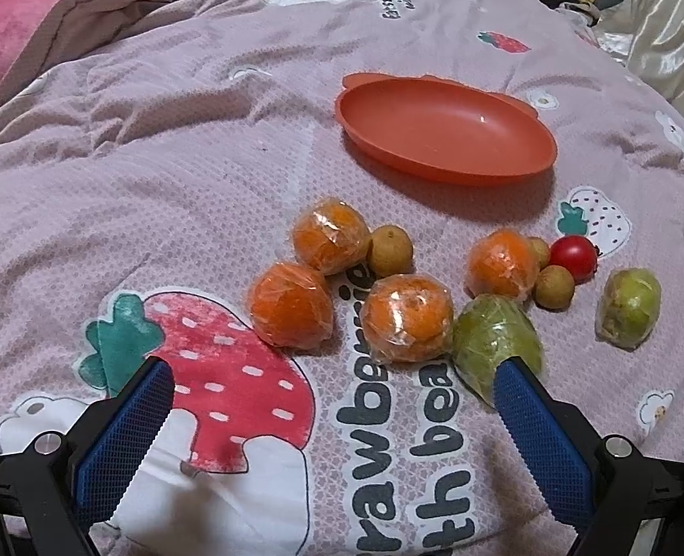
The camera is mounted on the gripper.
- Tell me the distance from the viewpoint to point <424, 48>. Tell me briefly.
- In this image, the depth of point <424, 48> is roughly 35.0 cm.
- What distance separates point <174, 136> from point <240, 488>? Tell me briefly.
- The distance of point <174, 136> from point <240, 488> is about 23.3 cm.
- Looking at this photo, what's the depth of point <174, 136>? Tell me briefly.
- Point <174, 136> sits 25.3 cm from the camera.
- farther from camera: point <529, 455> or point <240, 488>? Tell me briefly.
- Of point <529, 455> and point <240, 488>, the camera is farther from point <240, 488>.
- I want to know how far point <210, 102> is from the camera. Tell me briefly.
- Measured from the camera, point <210, 102> is 25.9 cm away.
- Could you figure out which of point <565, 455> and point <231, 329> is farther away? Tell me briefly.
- Between point <565, 455> and point <231, 329>, the object deeper in the scene is point <231, 329>.
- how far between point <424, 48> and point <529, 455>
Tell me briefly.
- The direct distance between point <424, 48> and point <529, 455> works out to 38.6 cm.
